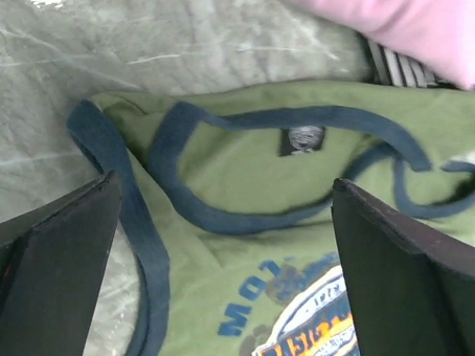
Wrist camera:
fingertips → the navy-trimmed strap located at column 94, row 134 = 10.1 cm.
fingertip-to-cloth located at column 225, row 218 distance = 15.7 cm.
